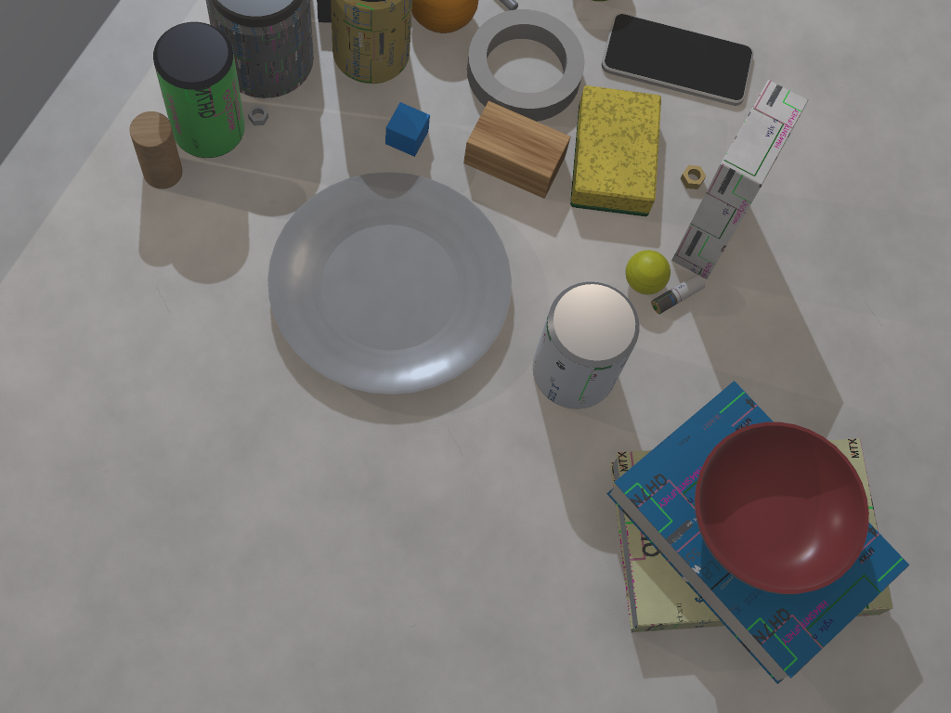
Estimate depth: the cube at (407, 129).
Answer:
119.0 centimeters
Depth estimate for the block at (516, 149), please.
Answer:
118.0 centimeters
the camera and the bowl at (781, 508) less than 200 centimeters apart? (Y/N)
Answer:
Y
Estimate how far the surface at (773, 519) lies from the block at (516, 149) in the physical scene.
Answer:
39.6 centimeters
